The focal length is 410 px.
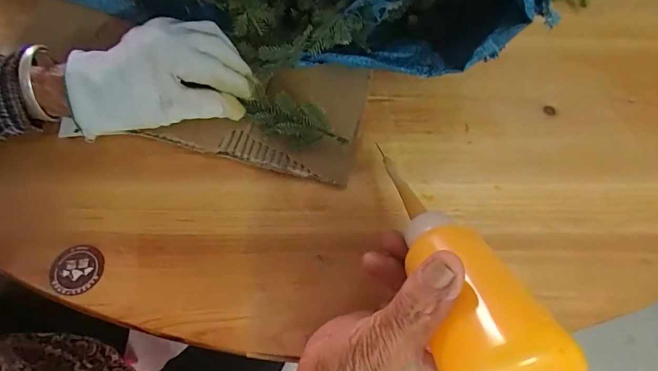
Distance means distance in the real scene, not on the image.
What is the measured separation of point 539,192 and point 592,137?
0.08 m

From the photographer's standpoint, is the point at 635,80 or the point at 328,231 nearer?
the point at 328,231

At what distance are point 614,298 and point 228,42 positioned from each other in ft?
1.12

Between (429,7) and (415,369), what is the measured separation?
1.001 feet

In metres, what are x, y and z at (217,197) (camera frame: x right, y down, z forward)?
(-0.085, 0.008, 0.306)

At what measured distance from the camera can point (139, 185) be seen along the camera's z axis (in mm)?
301

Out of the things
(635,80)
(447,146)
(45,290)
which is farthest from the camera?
(635,80)

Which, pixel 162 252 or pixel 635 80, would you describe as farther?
pixel 635 80

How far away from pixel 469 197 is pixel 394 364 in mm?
170

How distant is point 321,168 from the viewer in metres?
0.32

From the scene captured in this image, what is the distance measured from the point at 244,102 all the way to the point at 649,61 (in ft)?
1.35

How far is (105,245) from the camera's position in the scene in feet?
0.91

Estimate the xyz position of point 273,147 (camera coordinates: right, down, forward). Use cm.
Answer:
(-4.5, -3.0, 32.2)

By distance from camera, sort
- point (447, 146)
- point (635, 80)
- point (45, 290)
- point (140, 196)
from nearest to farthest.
1. point (45, 290)
2. point (140, 196)
3. point (447, 146)
4. point (635, 80)

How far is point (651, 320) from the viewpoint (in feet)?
3.33

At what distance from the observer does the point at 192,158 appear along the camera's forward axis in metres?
0.32

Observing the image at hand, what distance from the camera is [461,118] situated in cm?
36.6

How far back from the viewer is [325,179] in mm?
316

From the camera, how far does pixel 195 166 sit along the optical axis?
31.4 centimetres

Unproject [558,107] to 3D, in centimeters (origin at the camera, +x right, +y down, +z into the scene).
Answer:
(20.8, -7.2, 38.6)

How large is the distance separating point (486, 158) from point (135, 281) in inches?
11.22

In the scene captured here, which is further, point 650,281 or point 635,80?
point 635,80

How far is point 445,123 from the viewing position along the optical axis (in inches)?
14.20
